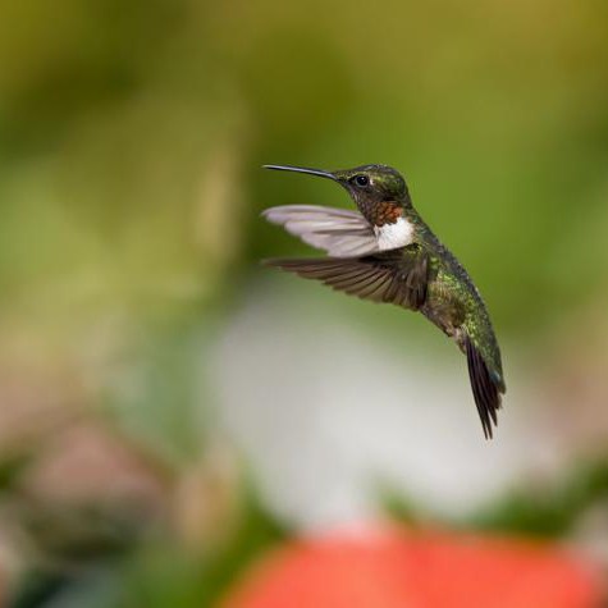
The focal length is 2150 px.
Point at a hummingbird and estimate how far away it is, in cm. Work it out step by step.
Location: (396, 268)
Edge pixels: (265, 165), (503, 378)
Size in pixels = √((503 - 265)² + (378 - 165)²) = 319 px
Actual size ≈ 6.9 cm
Distance from the camera = focal length × actual size / size in pixels = 2150 × 6.9 / 319 = 46.5 cm
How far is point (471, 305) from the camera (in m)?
0.48
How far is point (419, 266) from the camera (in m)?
0.46
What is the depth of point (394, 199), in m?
0.47
